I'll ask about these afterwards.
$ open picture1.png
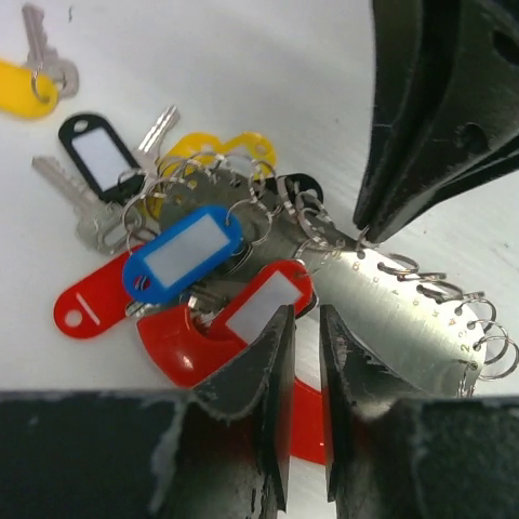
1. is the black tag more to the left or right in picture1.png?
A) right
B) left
B) left
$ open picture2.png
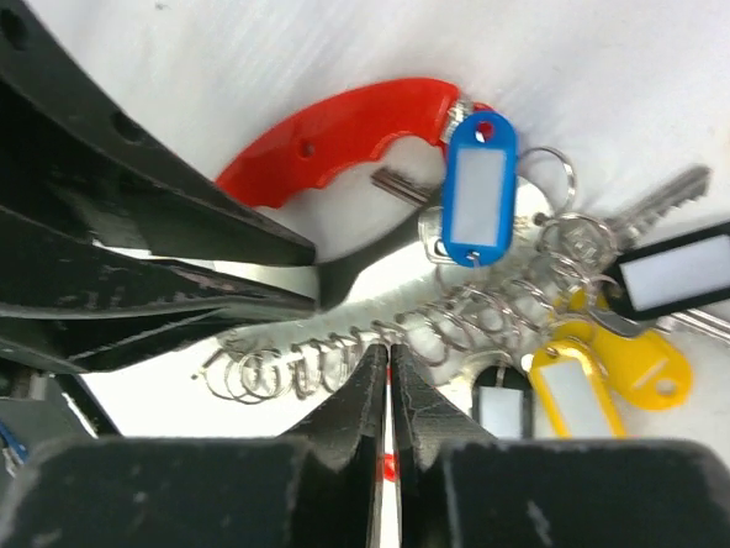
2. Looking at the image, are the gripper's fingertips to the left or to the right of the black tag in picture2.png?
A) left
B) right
A) left
